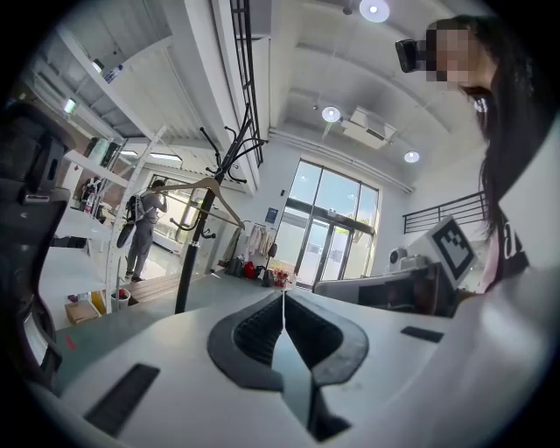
Now determine: the spot at (329, 292) or the spot at (374, 130), which is farther from the camera?
spot at (374, 130)

I want to know how far the spot at (206, 281) is from the camera. [meters] Leave out the unit.
2.45

How far does the spot at (297, 255) lie from the point of view of this shot (meters)? Leave out the unit.
4.10

Distance of the spot at (295, 160) from the lens (meters)? Leave out the unit.
4.39

What is the Euclidean distance between the spot at (329, 292) and the spot at (346, 151) (meters)? Leave out the unit.
5.41

How far back from the lens is the spot at (346, 151) (meters)? Leave out the unit.
4.17

Is the spot at (338, 129) more than 2.2 metres from where the picture was taken?
yes

